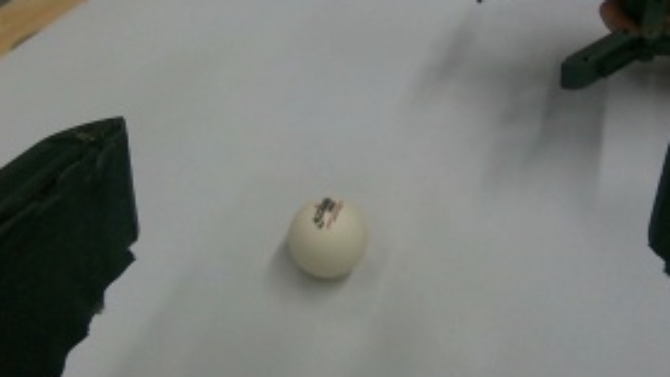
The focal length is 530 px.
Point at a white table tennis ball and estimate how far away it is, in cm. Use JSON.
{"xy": [327, 235], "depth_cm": 24.9}
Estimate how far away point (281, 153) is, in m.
0.336
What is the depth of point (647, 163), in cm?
33.2
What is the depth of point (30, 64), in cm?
40.1
